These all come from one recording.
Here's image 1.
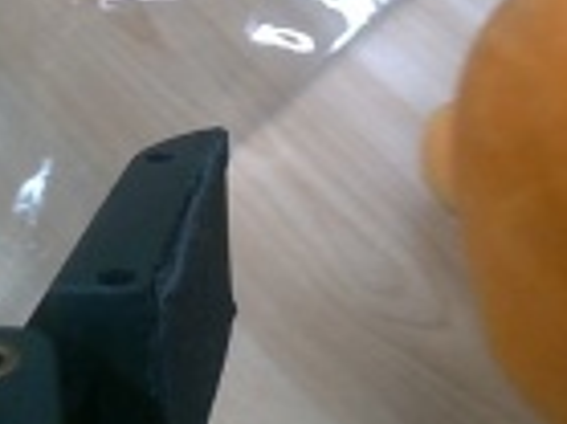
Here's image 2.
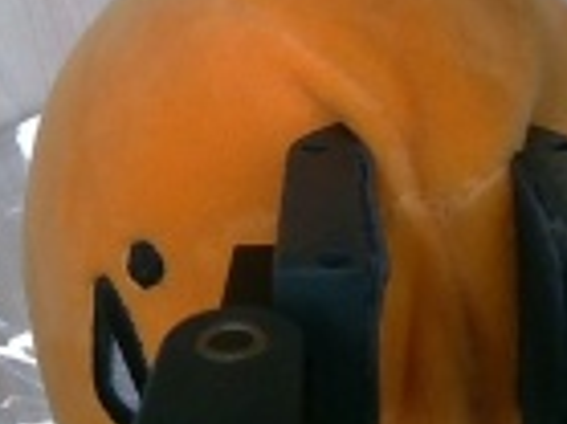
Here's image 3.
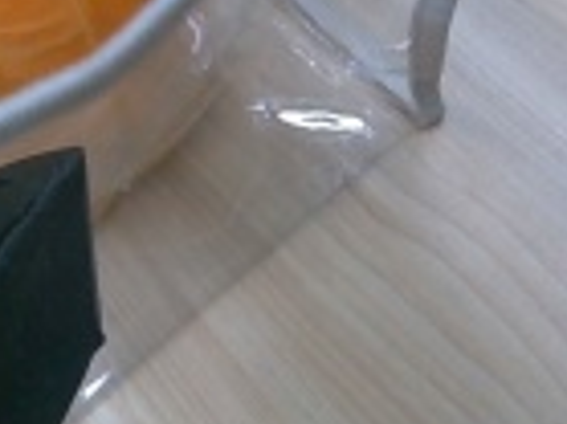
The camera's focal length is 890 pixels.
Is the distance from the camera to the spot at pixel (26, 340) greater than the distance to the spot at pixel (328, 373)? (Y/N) N
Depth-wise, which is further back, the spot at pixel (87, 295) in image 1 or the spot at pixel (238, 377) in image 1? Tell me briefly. The spot at pixel (238, 377) in image 1, I'd say.
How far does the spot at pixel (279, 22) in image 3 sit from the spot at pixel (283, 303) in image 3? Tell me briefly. Approximately 112 millimeters.
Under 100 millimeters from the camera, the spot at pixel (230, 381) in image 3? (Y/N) N
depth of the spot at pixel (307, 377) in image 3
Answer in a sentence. The spot at pixel (307, 377) in image 3 sits about 306 millimeters away.
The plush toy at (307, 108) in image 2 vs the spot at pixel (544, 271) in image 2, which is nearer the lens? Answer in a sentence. The nearer one is the spot at pixel (544, 271) in image 2.
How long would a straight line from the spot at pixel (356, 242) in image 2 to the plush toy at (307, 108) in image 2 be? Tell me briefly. Approximately 34 millimeters.
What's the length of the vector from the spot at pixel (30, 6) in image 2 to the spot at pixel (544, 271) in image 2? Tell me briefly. Estimated: 200 millimeters.
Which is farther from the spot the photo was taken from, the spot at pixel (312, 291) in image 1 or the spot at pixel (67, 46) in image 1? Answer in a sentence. The spot at pixel (67, 46) in image 1, it's more distant.
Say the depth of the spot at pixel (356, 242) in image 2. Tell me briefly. Around 79 millimeters.
